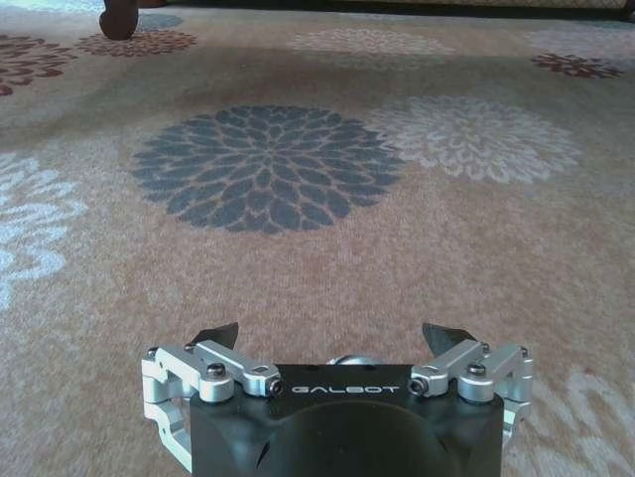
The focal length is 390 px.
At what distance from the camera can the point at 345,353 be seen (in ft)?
1.034

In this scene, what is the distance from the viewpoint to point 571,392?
29.4 centimetres

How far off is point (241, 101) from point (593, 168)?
58.6 centimetres

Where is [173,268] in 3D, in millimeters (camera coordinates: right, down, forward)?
(-138, 27, 381)

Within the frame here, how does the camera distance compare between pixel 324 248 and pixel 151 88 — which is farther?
pixel 151 88

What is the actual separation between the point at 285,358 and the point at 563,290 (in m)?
0.278

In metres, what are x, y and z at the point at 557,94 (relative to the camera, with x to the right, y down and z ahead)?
(0.508, -0.306, 0.797)

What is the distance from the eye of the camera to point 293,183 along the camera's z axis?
1.674 ft

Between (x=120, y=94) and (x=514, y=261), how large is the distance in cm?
71.2

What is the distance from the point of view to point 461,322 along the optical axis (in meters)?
0.343

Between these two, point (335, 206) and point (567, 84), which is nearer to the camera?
point (335, 206)

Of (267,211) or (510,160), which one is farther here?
(510,160)

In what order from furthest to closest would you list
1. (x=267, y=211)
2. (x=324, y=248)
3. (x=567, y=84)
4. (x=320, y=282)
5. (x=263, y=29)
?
(x=263, y=29), (x=567, y=84), (x=267, y=211), (x=324, y=248), (x=320, y=282)

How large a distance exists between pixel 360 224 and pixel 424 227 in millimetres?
73

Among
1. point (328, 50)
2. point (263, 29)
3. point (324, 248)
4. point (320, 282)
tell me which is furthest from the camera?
point (263, 29)

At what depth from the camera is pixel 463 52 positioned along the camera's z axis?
1045mm

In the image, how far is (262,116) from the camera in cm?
67.0

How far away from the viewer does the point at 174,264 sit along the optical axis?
15.22 inches

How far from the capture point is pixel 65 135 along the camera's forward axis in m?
0.584

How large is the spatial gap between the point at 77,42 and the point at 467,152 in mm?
996

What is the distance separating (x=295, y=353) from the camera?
1.027ft

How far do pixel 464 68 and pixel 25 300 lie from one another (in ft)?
3.212

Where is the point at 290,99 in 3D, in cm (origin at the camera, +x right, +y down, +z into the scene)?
(-4.3, -26.9, 73.3)
